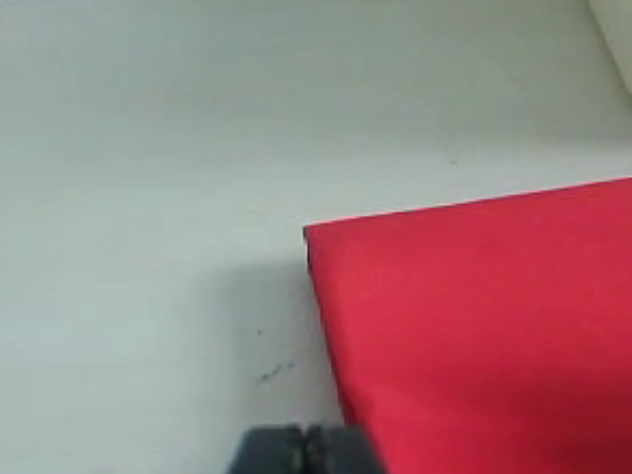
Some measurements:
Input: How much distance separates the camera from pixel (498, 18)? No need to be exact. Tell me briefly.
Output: It's about 60cm away.
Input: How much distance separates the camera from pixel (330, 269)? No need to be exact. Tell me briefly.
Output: It's about 40cm away.
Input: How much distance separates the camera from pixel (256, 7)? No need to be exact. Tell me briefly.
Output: It's about 63cm away.
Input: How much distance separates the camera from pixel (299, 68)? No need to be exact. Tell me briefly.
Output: It's about 57cm away.
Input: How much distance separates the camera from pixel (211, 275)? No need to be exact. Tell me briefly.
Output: It's about 43cm away.
